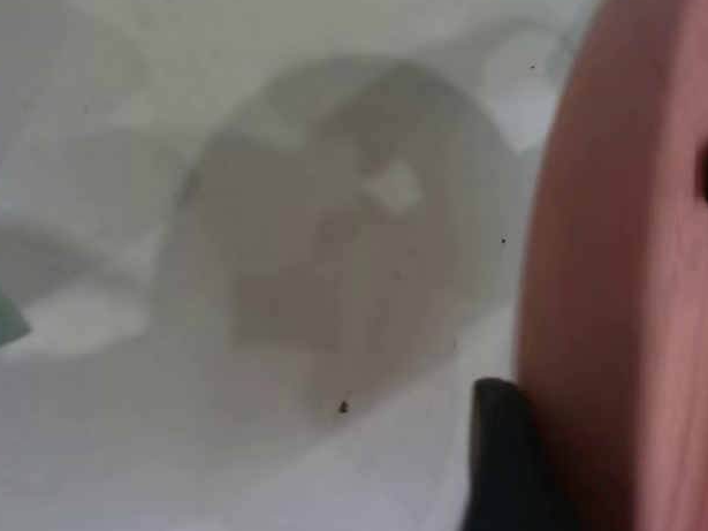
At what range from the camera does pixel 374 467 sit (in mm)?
293

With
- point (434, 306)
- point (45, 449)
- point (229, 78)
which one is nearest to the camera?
point (45, 449)

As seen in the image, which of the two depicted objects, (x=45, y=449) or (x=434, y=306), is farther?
(x=434, y=306)

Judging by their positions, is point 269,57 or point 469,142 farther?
point 469,142

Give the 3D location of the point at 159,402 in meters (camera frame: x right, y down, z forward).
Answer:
(-0.068, 0.048, 0.247)

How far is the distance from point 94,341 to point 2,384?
0.030m

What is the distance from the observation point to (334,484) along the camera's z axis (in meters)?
0.282

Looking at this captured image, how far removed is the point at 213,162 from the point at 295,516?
13.8 cm

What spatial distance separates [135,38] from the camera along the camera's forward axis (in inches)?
9.92

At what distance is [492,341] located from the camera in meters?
0.335

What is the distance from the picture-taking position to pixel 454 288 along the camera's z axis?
324 millimetres

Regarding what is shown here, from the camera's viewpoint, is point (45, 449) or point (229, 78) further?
point (229, 78)

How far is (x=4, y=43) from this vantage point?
0.229m

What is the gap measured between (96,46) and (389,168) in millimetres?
126

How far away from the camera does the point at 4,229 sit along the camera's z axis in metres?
0.225

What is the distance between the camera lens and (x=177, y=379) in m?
0.251

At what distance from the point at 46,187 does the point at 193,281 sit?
58mm

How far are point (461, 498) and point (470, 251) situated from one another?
11.2 centimetres

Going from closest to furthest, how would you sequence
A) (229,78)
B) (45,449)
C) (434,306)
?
(45,449)
(229,78)
(434,306)

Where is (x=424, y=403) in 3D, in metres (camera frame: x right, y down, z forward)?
(0.031, 0.061, 0.310)

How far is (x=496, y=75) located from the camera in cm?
34.9

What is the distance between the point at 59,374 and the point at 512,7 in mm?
272

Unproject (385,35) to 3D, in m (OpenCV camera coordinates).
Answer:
(0.014, -0.102, 0.312)
